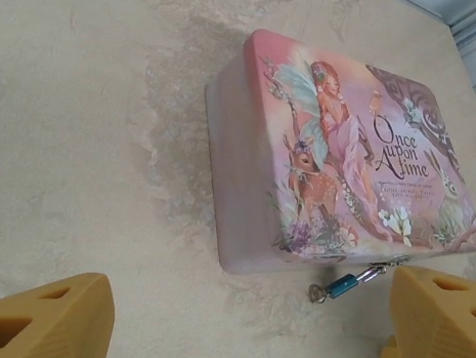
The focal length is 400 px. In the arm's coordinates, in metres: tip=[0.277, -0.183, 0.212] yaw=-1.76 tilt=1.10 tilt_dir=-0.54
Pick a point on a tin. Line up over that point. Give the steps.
Tin: at (352, 155)
Where the gripper would land: (62, 337)
Error right in the picture ≈ 0.172 m
Error up in the picture ≈ 0.134 m
Picture right, in the arm's axes = (cos(yaw), sin(yaw)) = (cos(-1.76), sin(-1.76)) = (-0.188, -0.982)
Picture up, in the arm's axes = (-sin(yaw), cos(yaw)) = (0.982, -0.188)
Move = error right · picture right + error up · picture up = 0.172 · (-0.188, -0.982) + 0.134 · (0.982, -0.188) = (0.099, -0.194) m
New position = tip + move = (0.277, -0.183) + (0.099, -0.194) = (0.376, -0.377) m
Length of the move = √(0.099² + (-0.194)²) = 0.218 m
Lined up before the move (within 0.02 m)? 0.218 ≥ 0.02, so no
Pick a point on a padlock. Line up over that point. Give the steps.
Padlock: at (344, 284)
Where the gripper would land: (62, 337)
Error right in the picture ≈ 0.212 m
Error up in the picture ≈ 0.049 m
Picture right, in the arm's axes = (cos(yaw), sin(yaw)) = (cos(-1.76), sin(-1.76)) = (-0.188, -0.982)
Picture up, in the arm's axes = (-sin(yaw), cos(yaw)) = (0.982, -0.188)
Move = error right · picture right + error up · picture up = 0.212 · (-0.188, -0.982) + 0.049 · (0.982, -0.188) = (0.008, -0.217) m
New position = tip + move = (0.277, -0.183) + (0.008, -0.217) = (0.285, -0.400) m
Length of the move = √(0.008² + (-0.217)²) = 0.217 m
Lined up before the move (within 0.02 m)? 0.217 ≥ 0.02, so no
